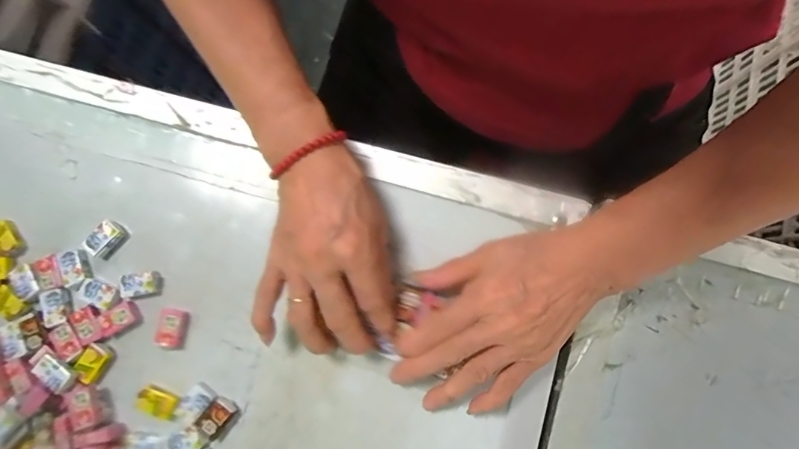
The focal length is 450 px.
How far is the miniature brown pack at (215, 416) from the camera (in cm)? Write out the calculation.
Opposite edges: (232, 401), (201, 436)
Actual span ≈ 3.3 cm
Span in pixels = √((232 − 201)² + (436 − 401)²) = 47 px
Depth = focal length × actual span / span in pixels = 450 × 3.3 / 47 = 31.6 cm
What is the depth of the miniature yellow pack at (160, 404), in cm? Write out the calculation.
Opposite edges: (138, 393), (175, 410)
Actual span ≈ 2.9 cm
Span in pixels = √((175 − 138)² + (410 − 393)²) = 41 px
Depth = focal length × actual span / span in pixels = 450 × 2.9 / 41 = 31.8 cm
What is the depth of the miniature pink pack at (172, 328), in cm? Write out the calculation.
Opposite edges: (176, 308), (166, 349)
Actual span ≈ 3.0 cm
Span in pixels = √((176 − 166)² + (349 − 308)²) = 42 px
Depth = focal length × actual span / span in pixels = 450 × 3.0 / 42 = 32.1 cm
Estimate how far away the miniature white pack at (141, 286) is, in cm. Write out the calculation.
Opposite edges: (120, 288), (163, 282)
Actual span ≈ 3.2 cm
Span in pixels = √((163 − 120)² + (288 − 282)²) = 43 px
Depth = focal length × actual span / span in pixels = 450 × 3.2 / 43 = 33.5 cm
